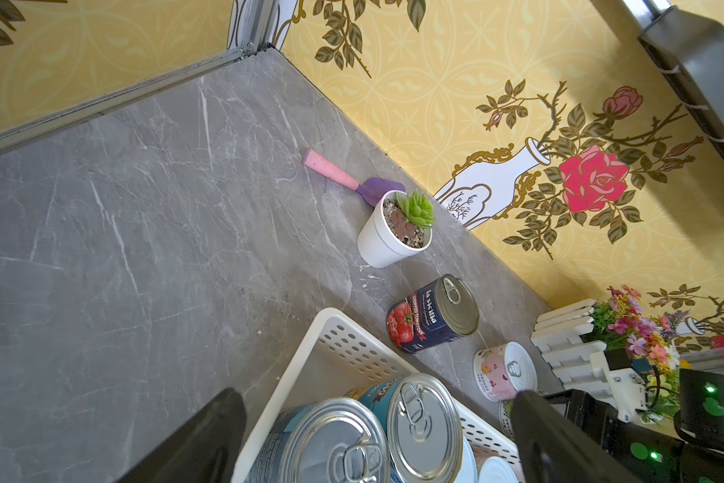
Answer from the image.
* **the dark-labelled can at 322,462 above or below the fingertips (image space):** below
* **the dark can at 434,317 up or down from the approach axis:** down
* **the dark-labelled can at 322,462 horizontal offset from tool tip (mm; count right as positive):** -35
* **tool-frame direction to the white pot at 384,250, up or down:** down
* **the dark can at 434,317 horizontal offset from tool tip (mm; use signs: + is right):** +73
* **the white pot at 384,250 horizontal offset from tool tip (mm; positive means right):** +16
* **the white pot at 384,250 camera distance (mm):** 396
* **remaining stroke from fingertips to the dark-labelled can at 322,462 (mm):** 48
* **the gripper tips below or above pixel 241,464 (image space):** above
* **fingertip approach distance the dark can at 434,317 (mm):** 200
